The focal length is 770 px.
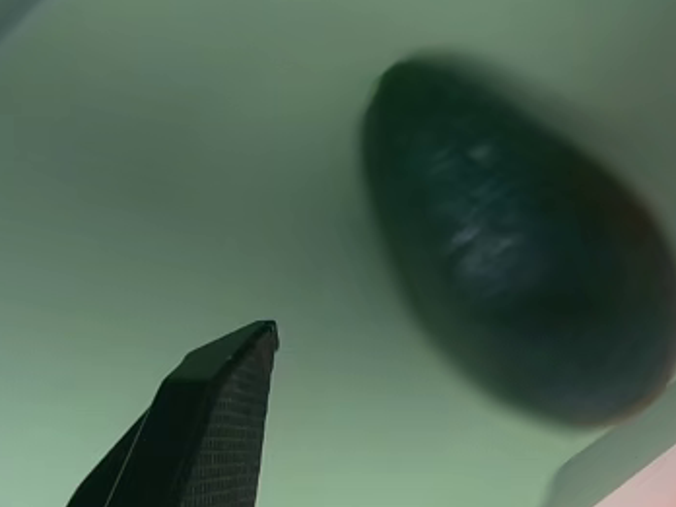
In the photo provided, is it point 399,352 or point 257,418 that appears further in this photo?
point 399,352

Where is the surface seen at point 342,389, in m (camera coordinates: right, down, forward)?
(0.002, 0.034, 0.193)

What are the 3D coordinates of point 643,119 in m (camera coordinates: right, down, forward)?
(0.077, -0.034, 0.187)

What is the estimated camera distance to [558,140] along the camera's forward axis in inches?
7.17

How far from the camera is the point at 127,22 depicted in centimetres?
15.9

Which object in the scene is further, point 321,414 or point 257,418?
point 321,414

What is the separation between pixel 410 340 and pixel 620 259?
56mm

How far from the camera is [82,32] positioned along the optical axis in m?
0.158

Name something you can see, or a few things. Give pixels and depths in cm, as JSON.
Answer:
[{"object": "avocado", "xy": [525, 265], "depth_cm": 17.0}]

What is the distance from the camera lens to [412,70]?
17.3 cm

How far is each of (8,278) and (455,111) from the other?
0.334ft

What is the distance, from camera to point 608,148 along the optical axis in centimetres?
18.7

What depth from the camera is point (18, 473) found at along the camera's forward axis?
183mm

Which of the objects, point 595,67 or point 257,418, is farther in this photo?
point 595,67

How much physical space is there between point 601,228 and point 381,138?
5.5cm

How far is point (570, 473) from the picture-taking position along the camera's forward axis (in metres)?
0.212

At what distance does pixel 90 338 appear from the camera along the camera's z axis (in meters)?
0.177

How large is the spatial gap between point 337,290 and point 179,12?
0.069m
